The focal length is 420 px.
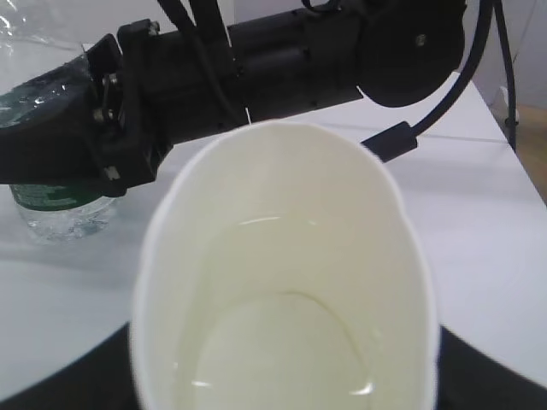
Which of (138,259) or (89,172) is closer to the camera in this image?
(89,172)

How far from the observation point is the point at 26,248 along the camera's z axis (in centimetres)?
25.8

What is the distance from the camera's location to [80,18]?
0.642 m

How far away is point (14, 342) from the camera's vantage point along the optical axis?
20.6cm

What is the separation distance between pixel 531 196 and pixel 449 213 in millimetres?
73

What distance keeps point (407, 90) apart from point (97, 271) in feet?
0.645

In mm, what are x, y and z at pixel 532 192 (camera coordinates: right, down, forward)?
(197, 1, 323)

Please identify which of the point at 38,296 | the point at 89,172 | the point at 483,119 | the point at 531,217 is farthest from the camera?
the point at 483,119

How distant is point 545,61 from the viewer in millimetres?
1785

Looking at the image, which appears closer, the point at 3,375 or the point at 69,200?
the point at 3,375

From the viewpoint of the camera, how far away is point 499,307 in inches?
9.23

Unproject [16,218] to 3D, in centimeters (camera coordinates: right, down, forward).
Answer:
(-16.9, 1.8, 28.0)

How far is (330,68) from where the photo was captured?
0.198 metres

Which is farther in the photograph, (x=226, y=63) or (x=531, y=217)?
(x=531, y=217)

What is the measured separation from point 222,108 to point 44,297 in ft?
0.466

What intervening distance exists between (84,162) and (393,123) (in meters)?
0.300

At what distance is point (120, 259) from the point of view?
254mm

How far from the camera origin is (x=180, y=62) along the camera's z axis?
19.3 centimetres

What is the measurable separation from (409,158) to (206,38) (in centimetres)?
22.5

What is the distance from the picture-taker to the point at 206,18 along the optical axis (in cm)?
18.3

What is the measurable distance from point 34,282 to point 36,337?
0.039 m

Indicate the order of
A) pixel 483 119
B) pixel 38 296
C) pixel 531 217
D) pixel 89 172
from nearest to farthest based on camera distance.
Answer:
pixel 89 172 < pixel 38 296 < pixel 531 217 < pixel 483 119

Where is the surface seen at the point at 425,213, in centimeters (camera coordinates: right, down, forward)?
(10.7, 1.6, 29.8)
